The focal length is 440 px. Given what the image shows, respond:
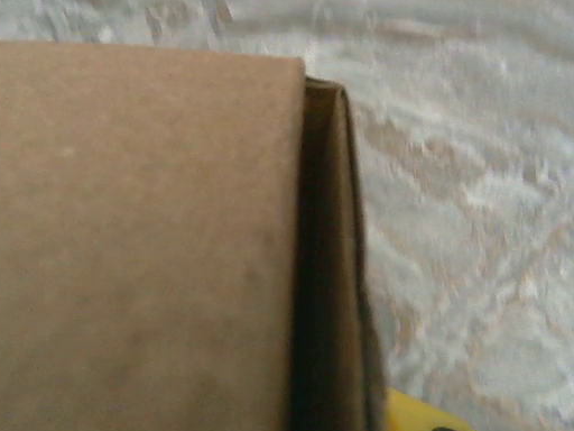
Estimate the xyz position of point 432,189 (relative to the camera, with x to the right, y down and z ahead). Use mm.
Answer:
(112, -20, 343)

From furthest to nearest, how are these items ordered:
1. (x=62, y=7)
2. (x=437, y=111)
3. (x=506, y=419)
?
(x=62, y=7), (x=437, y=111), (x=506, y=419)

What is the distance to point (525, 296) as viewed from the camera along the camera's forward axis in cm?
31.7

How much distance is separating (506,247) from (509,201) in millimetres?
35

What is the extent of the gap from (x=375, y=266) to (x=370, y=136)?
10.6 cm

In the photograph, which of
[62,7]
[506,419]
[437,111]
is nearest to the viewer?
[506,419]

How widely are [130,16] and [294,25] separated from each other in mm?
171

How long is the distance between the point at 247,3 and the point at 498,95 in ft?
0.77

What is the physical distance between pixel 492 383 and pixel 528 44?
260mm

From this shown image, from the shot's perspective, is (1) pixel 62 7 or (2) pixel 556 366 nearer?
(2) pixel 556 366

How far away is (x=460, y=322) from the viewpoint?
322mm

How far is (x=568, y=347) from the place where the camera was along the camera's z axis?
306 mm

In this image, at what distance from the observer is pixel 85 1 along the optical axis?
1.466 ft

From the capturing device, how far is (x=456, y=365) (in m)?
0.32

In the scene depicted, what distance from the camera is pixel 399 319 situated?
1.085 ft

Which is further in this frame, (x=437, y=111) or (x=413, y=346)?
(x=437, y=111)

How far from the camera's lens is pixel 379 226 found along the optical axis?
346 millimetres

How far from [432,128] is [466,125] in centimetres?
2.6

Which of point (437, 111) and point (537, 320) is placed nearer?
point (537, 320)

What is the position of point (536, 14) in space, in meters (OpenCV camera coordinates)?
(0.198, -0.160, 0.352)

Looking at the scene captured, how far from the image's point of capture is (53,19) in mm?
451

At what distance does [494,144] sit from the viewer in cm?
34.0

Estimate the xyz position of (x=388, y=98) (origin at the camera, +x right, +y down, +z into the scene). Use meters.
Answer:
(0.083, -0.097, 0.363)
